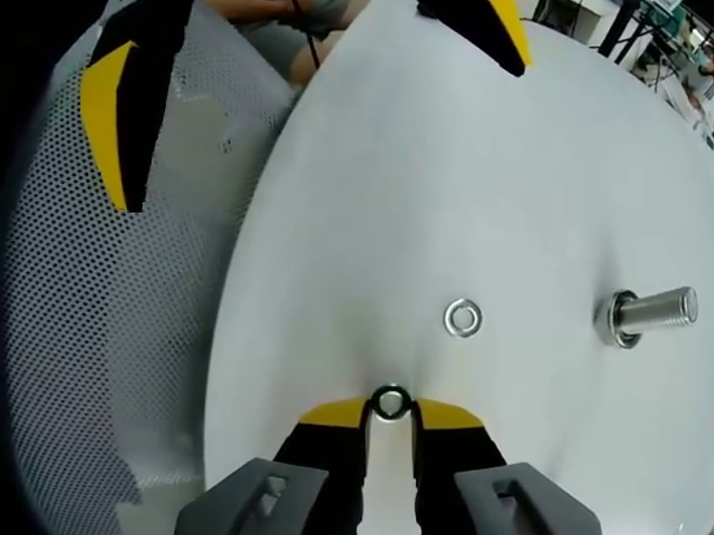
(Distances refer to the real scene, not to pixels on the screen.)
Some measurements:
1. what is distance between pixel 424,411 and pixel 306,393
about 6.0 cm
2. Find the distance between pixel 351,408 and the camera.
about 9.1 cm
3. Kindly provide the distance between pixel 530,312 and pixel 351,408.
about 10.0 cm
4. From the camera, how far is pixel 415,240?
about 13.7 cm
